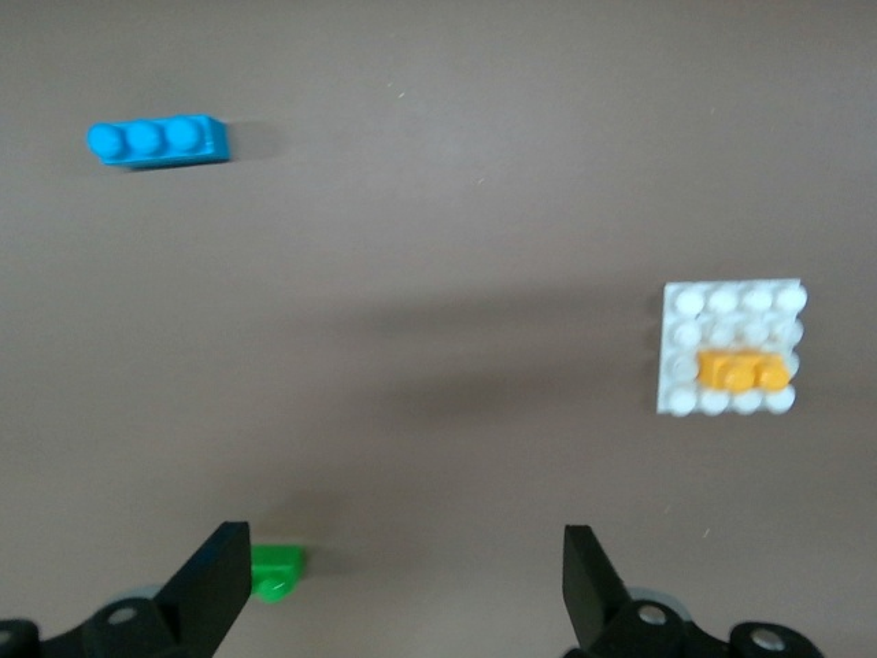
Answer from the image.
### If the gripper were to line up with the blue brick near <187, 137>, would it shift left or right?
left

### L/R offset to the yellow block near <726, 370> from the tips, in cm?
26.5 right

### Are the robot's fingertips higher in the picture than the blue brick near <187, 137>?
no

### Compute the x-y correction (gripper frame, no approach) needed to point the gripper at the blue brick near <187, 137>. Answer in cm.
19.5 left; 19.7 up

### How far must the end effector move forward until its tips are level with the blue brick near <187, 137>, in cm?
27.6

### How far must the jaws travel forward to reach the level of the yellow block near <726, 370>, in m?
0.311

